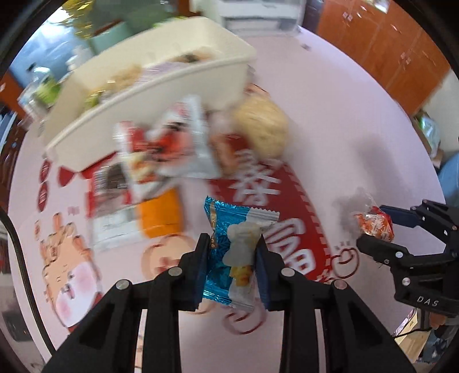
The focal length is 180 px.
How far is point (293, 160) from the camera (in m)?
0.199
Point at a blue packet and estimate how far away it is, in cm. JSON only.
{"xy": [234, 249], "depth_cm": 9.9}
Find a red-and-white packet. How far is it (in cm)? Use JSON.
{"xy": [169, 143], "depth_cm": 14.9}
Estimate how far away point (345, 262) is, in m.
0.158
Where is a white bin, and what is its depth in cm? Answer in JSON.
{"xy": [161, 95], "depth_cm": 16.0}
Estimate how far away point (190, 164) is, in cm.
16.6
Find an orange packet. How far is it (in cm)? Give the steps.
Position in the image: (159, 214)
Edge pixels: (157, 196), (164, 236)
Size in pixels = sqrt((164 - 157)^2 + (236 - 196)^2) = 41 px
Real size ≈ 4.0 cm
Distance from the camera = focal length * real size / size in pixels = 180 * 4.0 / 41 = 17.6 cm
